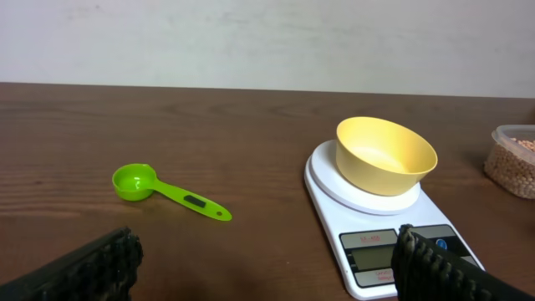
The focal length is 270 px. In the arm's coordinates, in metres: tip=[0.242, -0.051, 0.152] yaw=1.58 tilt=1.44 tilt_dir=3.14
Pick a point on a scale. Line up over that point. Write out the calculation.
Scale: at (361, 219)
Spot straight below the gripper: below the image
Error right in the image ~ 0.117 m
Error up in the image ~ 0.146 m
Image right, in the arm's axes = (cos(yaw), sin(yaw)) = (cos(1.58), sin(1.58)) = (-0.009, 1.000)
Image up, in the arm's axes = (-sin(yaw), cos(yaw)) = (-1.000, -0.009)
Move = error right * image right + error up * image up = 0.117 * (-0.009, 1.000) + 0.146 * (-1.000, -0.009) = (-0.147, 0.116) m
New position = tip + move = (0.242, -0.051) + (-0.147, 0.116) = (0.095, 0.065) m
Distance to move = sqrt((-0.147)**2 + 0.116**2) = 0.187 m
Lined up before the move (within 0.02 m)? 0.187 >= 0.02, so no
